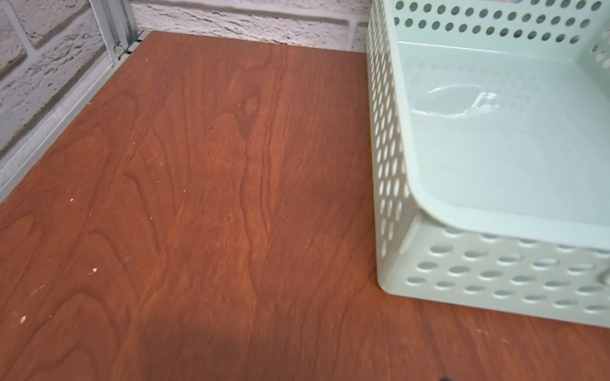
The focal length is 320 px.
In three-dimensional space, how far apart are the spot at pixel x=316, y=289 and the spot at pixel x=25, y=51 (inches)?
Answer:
13.3 in.
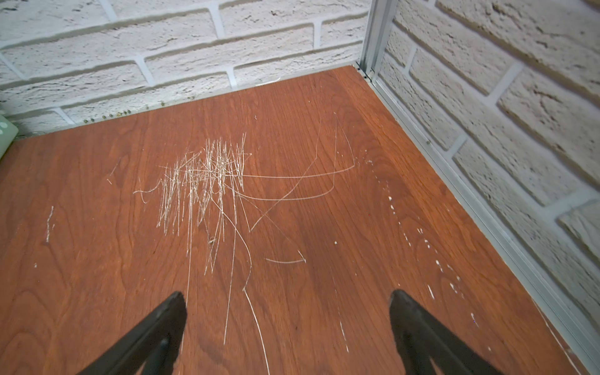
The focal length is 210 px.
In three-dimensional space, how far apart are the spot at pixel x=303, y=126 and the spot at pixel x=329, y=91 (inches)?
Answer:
3.8 in.
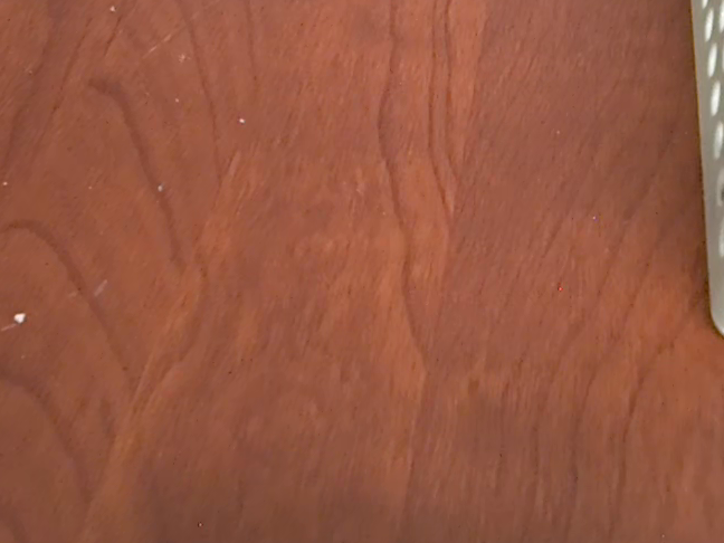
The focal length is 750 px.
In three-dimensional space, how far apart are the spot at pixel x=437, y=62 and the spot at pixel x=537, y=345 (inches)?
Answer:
3.9 in.
